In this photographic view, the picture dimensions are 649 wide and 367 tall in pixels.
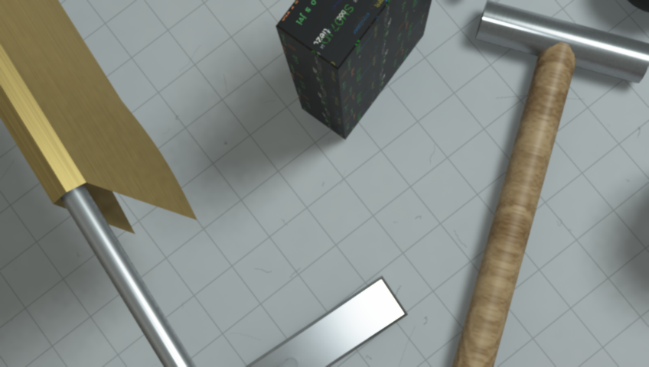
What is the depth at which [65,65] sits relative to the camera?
14.24 inches

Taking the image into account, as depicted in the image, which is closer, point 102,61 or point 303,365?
point 303,365

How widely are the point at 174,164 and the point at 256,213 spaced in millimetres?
66

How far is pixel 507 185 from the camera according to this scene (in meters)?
0.528

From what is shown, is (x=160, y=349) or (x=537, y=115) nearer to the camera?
(x=160, y=349)

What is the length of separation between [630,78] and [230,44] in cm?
26.7

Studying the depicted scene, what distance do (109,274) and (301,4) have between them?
17.5cm

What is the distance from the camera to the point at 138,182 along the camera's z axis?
35.2 cm

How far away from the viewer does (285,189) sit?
55.4cm

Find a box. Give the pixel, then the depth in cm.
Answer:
[347,53], 38.4 cm

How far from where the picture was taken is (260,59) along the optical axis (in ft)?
1.859

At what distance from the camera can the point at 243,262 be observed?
54.8cm

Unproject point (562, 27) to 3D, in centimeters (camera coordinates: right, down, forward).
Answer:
(15.4, -10.1, 53.4)

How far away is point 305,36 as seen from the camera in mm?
386

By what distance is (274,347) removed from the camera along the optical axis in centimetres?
53.0

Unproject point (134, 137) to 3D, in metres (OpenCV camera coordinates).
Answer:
(-0.093, -0.023, 0.401)

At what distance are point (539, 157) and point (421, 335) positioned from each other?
0.138 metres

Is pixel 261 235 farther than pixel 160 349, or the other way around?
pixel 261 235
